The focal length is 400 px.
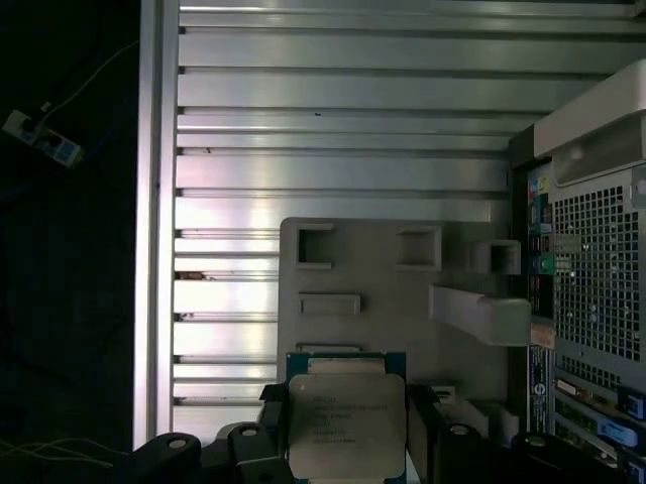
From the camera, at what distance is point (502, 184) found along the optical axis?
385 mm

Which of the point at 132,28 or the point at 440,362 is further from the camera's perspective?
the point at 132,28

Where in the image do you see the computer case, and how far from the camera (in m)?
(596, 272), 0.281 m

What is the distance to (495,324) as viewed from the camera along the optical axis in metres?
0.237

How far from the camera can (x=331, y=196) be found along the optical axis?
38.3 cm

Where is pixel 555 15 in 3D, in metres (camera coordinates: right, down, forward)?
(0.231, -0.229, 0.391)

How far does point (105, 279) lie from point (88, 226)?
16.8cm

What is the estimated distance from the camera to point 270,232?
38.1 cm

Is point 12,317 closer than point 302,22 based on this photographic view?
No

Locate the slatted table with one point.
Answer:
(333,130)

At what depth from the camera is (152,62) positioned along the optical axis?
0.379 metres

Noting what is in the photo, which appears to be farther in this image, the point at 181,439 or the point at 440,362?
the point at 440,362

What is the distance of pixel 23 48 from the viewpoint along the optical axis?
1197 millimetres

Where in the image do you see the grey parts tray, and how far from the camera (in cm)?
(385, 291), 37.4 cm

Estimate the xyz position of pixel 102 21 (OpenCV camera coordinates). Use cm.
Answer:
(-67.0, -68.5, 119.9)

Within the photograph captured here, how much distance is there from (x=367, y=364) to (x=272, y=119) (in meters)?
0.294

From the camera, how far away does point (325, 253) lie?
1.230 ft

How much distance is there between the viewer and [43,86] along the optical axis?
1193 mm

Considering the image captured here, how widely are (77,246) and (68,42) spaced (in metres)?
0.620

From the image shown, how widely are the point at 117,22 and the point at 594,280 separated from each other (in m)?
1.418
